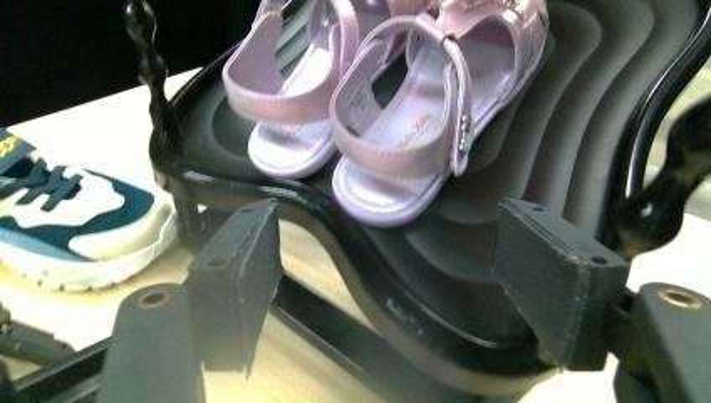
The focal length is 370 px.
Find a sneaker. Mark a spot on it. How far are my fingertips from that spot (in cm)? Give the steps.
Where the fingertips would meet: at (383, 222), depth ~ 11.2 cm
Sneaker: at (88, 227), depth ~ 25.0 cm
Ahead = object depth - fingertip depth = 25.0 - 11.2 = 13.8 cm
Right of the fingertips ~ -19.3 cm
Down from the fingertips ~ 1.2 cm
Straight-line distance = sqrt(ahead**2 + right**2 + down**2) = sqrt(13.8**2 + (-19.3)**2 + 1.2**2) = 23.8 cm
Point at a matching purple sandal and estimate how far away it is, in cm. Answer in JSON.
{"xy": [500, 41], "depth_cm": 19.6}
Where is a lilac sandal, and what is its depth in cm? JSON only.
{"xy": [472, 49], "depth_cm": 19.7}
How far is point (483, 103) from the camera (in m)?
0.195
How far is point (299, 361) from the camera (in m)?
0.237
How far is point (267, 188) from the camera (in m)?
0.196
